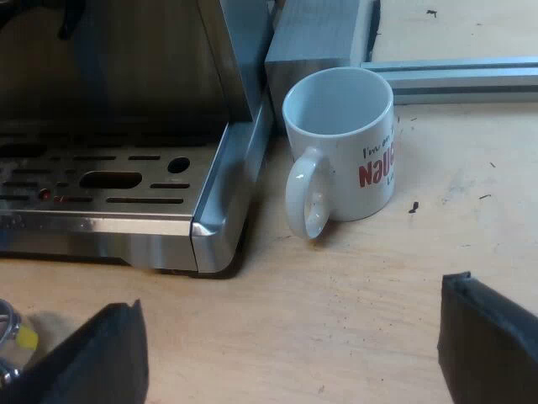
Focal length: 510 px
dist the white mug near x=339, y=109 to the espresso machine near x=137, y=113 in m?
0.185 m.
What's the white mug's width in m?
0.076 m.
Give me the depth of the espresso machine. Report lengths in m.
0.471 m.
